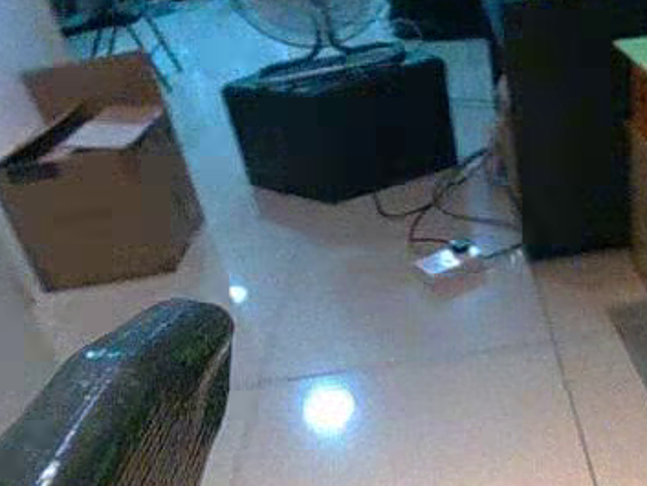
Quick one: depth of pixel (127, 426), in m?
The camera is 0.072 m from pixel (127, 426).
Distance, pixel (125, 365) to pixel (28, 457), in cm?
roughly 1.4 cm
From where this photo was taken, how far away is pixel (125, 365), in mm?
I'd say 79 mm.
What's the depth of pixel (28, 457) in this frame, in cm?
Pixel (28, 457) sits about 6.7 cm away.
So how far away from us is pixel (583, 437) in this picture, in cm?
Depth: 98.9 cm.
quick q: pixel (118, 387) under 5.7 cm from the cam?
no
